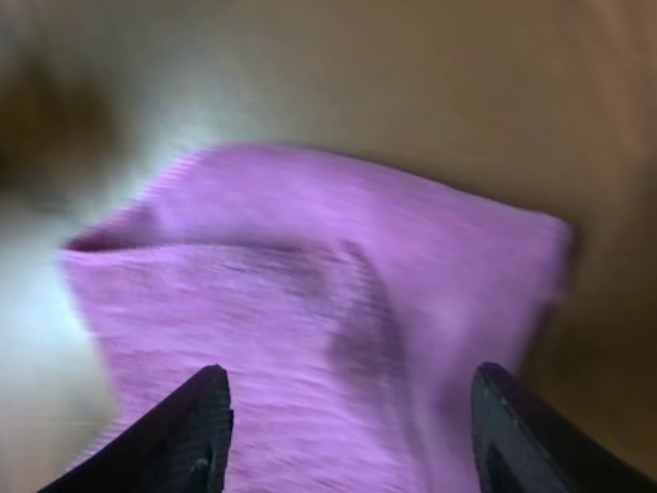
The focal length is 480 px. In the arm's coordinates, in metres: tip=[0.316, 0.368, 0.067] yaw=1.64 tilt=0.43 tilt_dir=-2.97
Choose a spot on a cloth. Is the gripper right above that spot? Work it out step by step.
Cloth: at (298, 265)
Spot straight below the gripper: (355, 322)
Gap right in the picture ≈ -0.021 m
Gap up in the picture ≈ 0.020 m
Picture right, in the arm's axes = (cos(yaw), sin(yaw)) = (cos(1.64), sin(1.64)) = (-0.069, 0.998)
Picture up, in the arm's axes = (-sin(yaw), cos(yaw)) = (-0.998, -0.069)
Move = gap right * picture right + gap up * picture up = -0.021 * (-0.069, 0.998) + 0.020 * (-0.998, -0.069) = (-0.019, -0.022) m
Goal = tip + move = (0.316, 0.368) + (-0.019, -0.022) = (0.297, 0.346) m
Length of the move = sqrt((-0.019)^2 + (-0.022)^2) = 0.029 m
Lined up (within 0.02 m)? 0.029 >= 0.02, so no
